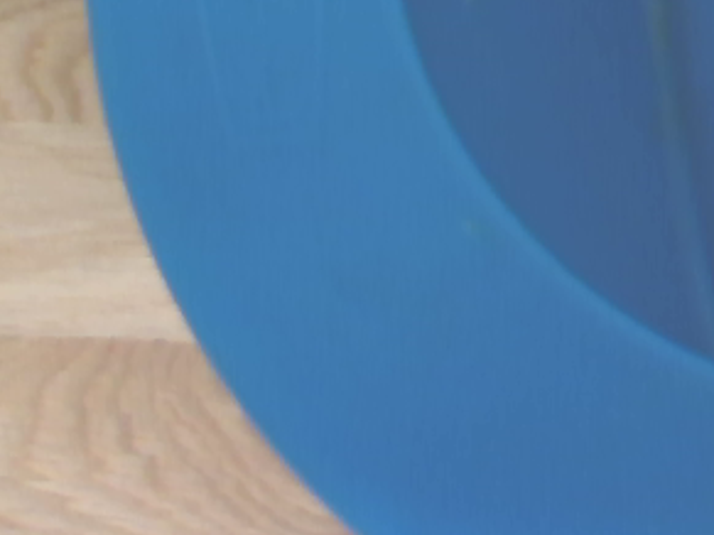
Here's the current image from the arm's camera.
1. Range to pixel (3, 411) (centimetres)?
Roughly 35.4 cm.
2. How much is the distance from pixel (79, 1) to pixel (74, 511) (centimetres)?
Approximately 12.1 cm.
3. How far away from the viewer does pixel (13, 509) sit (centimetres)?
I'd estimate 35.2 cm.
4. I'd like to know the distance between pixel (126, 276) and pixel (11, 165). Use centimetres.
Around 3.8 cm.
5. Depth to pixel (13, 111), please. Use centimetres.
Roughly 36.0 cm from the viewpoint.
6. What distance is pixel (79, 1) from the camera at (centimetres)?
I'd say 36.2 cm.
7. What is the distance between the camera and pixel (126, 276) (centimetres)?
35.6 cm or so.
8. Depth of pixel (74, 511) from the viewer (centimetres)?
The camera is 35.1 cm from pixel (74, 511).
